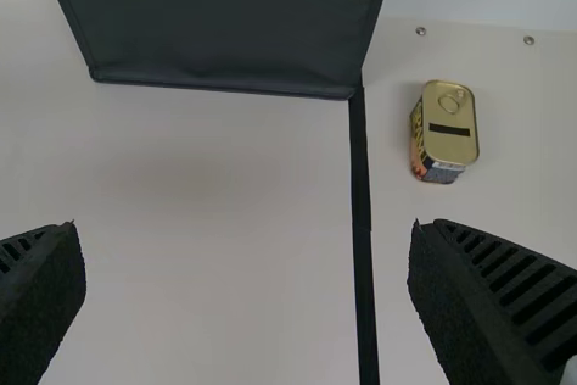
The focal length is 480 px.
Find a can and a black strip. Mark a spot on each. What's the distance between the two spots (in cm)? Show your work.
Can: pixel (443, 126), depth ≈ 48.1 cm
Black strip: pixel (359, 162), depth ≈ 50.8 cm
Offset across the image ≈ 8.8 cm
Depth offset = 50.8 − 48.1 = 2.7 cm
Total distance = √(offset across the image² + depth offset²) = √(8.8² + 2.7²) = 9.2 cm
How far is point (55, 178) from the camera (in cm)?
47.5
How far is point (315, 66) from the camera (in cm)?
50.4
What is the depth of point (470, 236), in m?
0.102
